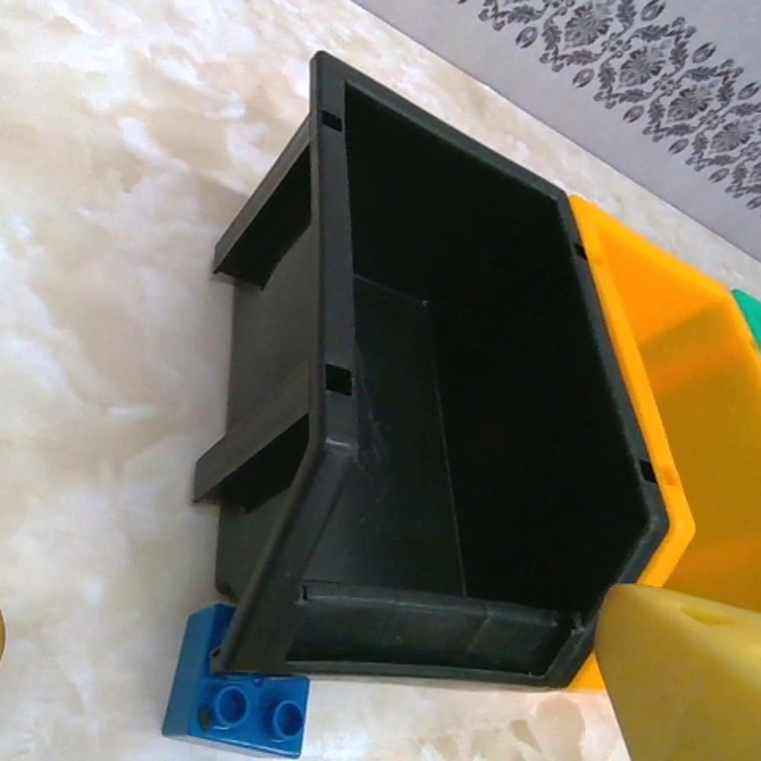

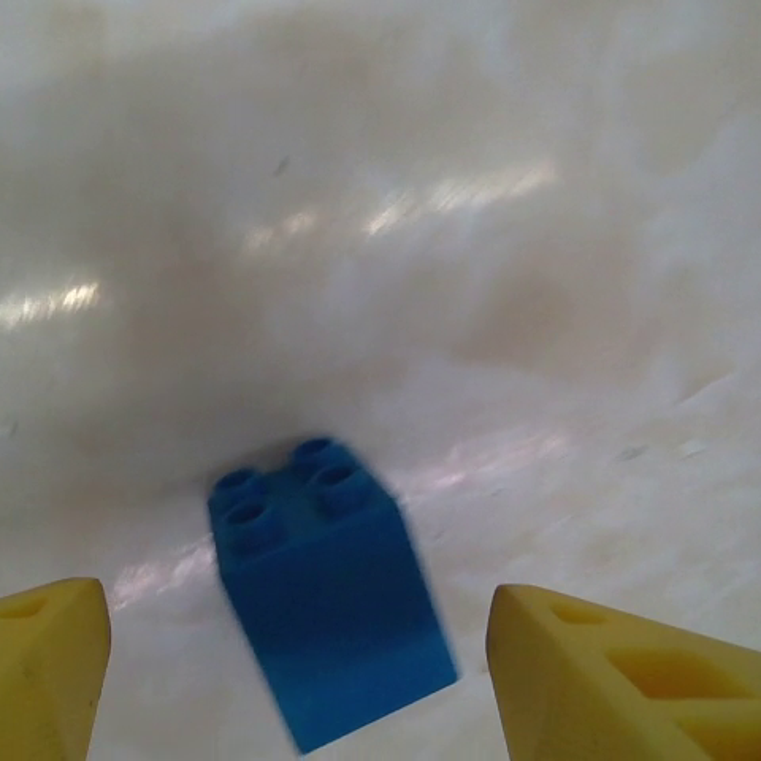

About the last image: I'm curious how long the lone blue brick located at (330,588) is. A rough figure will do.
Approx. 2 inches.
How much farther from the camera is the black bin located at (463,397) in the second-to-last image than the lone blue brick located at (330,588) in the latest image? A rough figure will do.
6 inches.
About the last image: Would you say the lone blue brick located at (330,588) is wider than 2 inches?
No.
